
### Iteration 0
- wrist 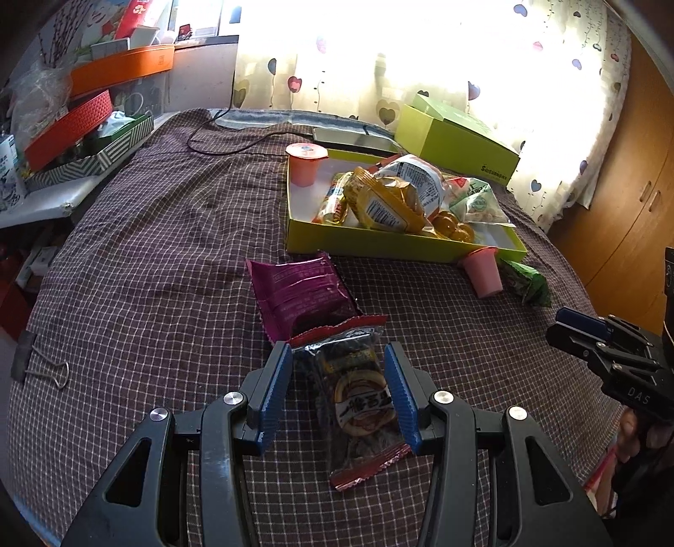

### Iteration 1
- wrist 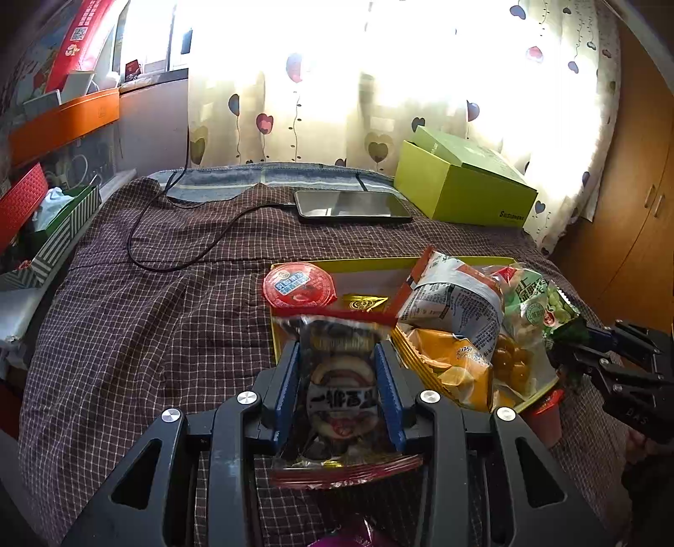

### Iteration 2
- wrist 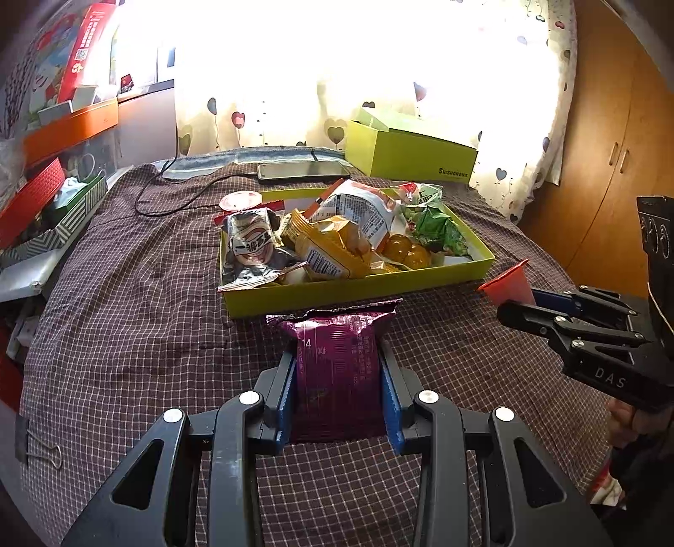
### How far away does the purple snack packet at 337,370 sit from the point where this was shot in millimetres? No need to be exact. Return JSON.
{"answer_mm": 96}

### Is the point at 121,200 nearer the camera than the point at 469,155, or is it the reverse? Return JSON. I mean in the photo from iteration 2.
{"answer": "point at 121,200"}

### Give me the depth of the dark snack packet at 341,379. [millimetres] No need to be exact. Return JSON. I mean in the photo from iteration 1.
{"answer_mm": 117}

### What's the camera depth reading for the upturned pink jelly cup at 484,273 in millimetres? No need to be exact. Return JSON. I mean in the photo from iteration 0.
{"answer_mm": 216}

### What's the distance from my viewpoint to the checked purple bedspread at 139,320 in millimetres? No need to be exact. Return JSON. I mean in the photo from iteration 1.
{"answer_mm": 162}

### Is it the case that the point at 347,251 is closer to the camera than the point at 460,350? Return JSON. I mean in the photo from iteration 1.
{"answer": false}

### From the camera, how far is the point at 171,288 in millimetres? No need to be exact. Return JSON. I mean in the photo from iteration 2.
{"answer_mm": 208}

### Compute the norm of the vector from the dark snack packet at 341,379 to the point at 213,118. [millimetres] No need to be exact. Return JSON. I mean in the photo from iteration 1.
{"answer_mm": 474}

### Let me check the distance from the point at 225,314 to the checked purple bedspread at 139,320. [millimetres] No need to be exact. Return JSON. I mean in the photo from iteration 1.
{"answer_mm": 75}

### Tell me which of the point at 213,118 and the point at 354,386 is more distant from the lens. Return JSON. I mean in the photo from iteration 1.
{"answer": "point at 213,118"}

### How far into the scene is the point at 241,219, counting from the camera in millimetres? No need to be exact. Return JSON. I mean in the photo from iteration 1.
{"answer_mm": 273}

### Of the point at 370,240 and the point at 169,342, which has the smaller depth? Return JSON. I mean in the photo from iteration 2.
{"answer": "point at 169,342"}

